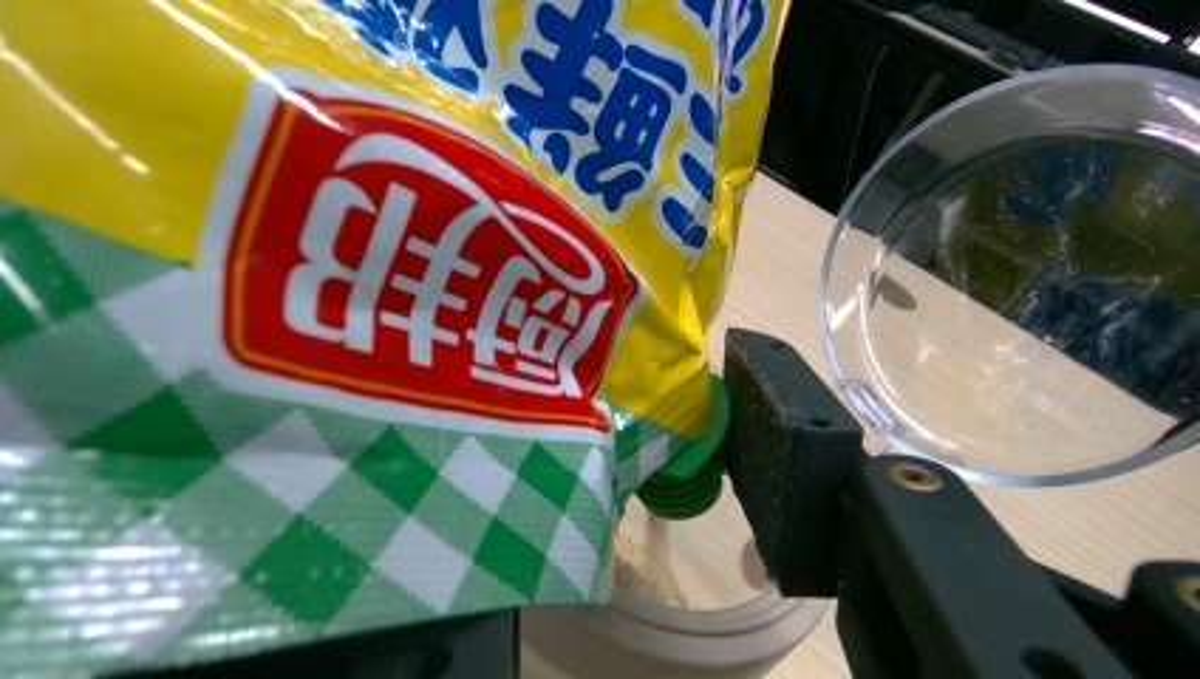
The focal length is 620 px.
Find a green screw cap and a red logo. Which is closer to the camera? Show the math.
Green screw cap: pixel (680, 490), depth ≈ 9.9 cm
Red logo: pixel (431, 289), depth ≈ 5.8 cm
Comparison: 5.8 < 9.9
Answer: red logo
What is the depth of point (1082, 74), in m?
0.12
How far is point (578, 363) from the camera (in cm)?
7.3
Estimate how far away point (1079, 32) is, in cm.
144.7
